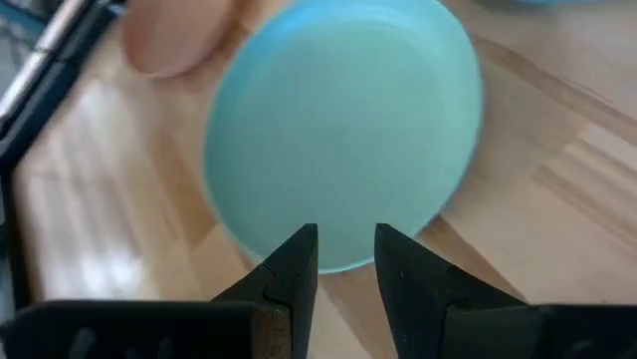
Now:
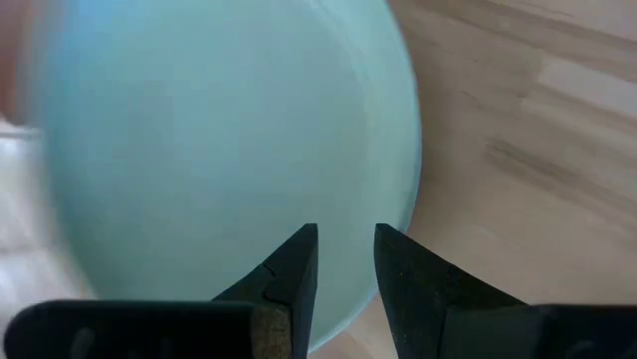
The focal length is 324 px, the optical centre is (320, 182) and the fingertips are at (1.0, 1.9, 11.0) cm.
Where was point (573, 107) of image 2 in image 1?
[600, 157]
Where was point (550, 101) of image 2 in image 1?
[585, 150]
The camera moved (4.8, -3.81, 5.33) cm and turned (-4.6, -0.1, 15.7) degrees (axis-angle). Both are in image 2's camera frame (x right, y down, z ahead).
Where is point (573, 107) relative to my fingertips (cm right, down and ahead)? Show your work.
Same point in image 1: (600, 157)
Lens distortion: small
With the camera's turn undone = (600, 157) rotated by (4.6, 0.1, -15.7) degrees = (585, 54)
Parallax in y = 54 - 107 = -53 px
Pixels from centre = 54 - 182 = -128 px
Depth = (focal length · move down - pixels from centre · move ahead) / parallax = (324 · (-3.81) - (-128) · 5.33) / (-53) = (-1234.44 - (-682.24)) / (-53) = -552.2 / (-53) = 10.4 cm
Right of the camera ≈ 8.3 cm
Down from the camera ≈ -2.4 cm
From the fingertips = (right, down, depth) - fingertips = (8.3, -2.4, 10.4) - (1.0, 1.9, 11.0) = (7.3, -4.3, -0.6) cm
Between the fingers? no
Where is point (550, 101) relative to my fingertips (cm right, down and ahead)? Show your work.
Same point in image 1: (585, 150)
Lens distortion: small
With the camera's turn undone = (585, 150) rotated by (4.6, 0.1, -15.7) degrees = (569, 51)
Parallax in y = 51 - 101 = -50 px
Pixels from centre = 51 - 182 = -131 px
Depth = (focal length · move down - pixels from centre · move ahead) / parallax = (324 · (-3.81) - (-131) · 5.33) / (-50) = (-1234.44 - (-698.23)) / (-50) = -536.21 / (-50) = 10.7 cm
Right of the camera ≈ 7.8 cm
Down from the camera ≈ -2.7 cm
From the fingertips = (right, down, depth) - fingertips = (7.8, -2.7, 10.7) - (1.0, 1.9, 11.0) = (6.8, -4.6, -0.3) cm
Between the fingers? no
